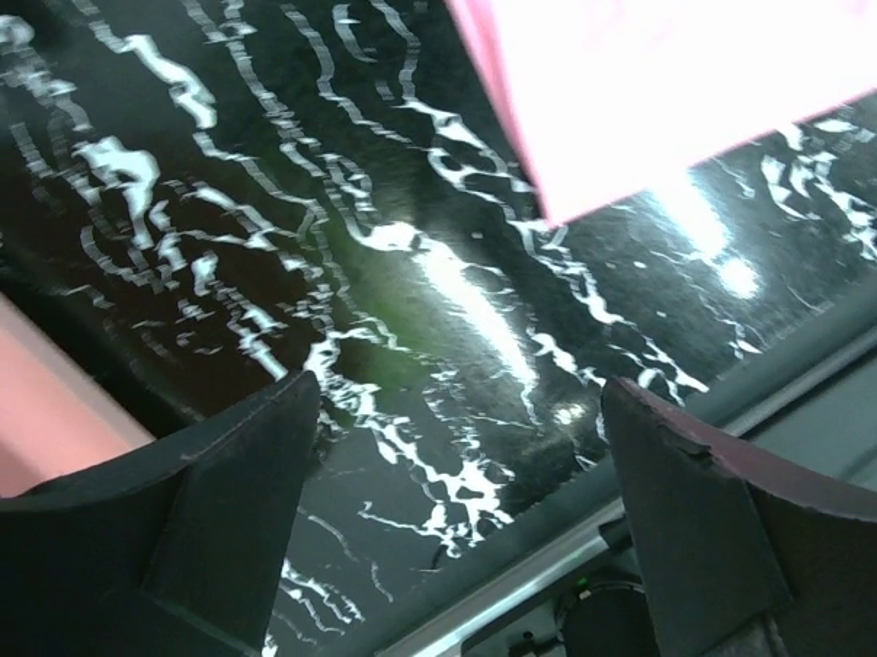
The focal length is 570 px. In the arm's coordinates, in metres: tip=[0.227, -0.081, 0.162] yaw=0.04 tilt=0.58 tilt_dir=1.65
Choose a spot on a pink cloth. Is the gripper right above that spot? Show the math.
Pink cloth: pixel (629, 69)
Spot straight below the gripper: (471, 267)
Gap right in the picture: about 0.069 m
Gap up in the picture: about 0.095 m
Picture right, in the arm's axes = (cos(yaw), sin(yaw)) = (cos(0.04), sin(0.04)) = (0.999, 0.040)
Picture up, in the arm's axes = (-sin(yaw), cos(yaw)) = (-0.040, 0.999)
Move = gap right * picture right + gap up * picture up = 0.069 * (0.999, 0.040) + 0.095 * (-0.040, 0.999) = (0.065, 0.098) m
Goal = tip + move = (0.227, -0.081) + (0.065, 0.098) = (0.292, 0.017) m
Length of the move = sqrt(0.065^2 + 0.098^2) = 0.118 m
Lined up (within 0.02 m)? 0.118 >= 0.02, so no
